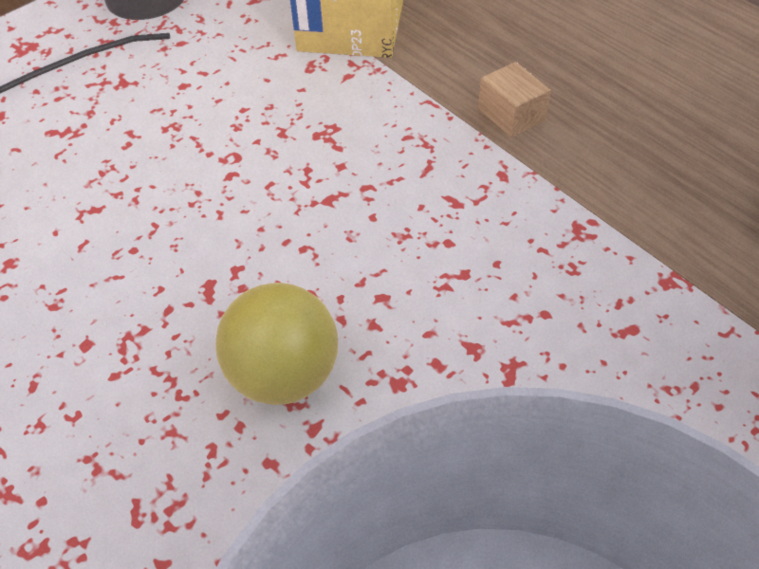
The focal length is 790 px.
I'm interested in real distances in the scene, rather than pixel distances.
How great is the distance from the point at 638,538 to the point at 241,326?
0.183 m

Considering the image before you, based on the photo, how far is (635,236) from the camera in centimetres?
44.1

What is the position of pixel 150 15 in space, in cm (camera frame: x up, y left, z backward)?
(19.4, 16.6, -57.5)

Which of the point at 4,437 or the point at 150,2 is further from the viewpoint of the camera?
the point at 150,2

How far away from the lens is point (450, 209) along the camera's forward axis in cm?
45.8

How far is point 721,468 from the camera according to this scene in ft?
0.805

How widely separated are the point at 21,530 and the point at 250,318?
138 mm

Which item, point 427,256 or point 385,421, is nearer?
point 385,421

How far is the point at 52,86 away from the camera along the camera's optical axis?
1.747ft

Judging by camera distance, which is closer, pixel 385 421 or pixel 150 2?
pixel 385 421

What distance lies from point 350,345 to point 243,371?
2.82 inches

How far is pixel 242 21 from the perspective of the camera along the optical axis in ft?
1.877

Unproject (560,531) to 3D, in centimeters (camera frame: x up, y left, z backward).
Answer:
(-10.3, -7.5, -33.1)

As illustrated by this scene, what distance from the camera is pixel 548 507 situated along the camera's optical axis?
31.6 centimetres

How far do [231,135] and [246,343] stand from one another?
199 mm

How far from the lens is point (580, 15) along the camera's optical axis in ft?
1.855

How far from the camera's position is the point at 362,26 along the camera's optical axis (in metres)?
0.523
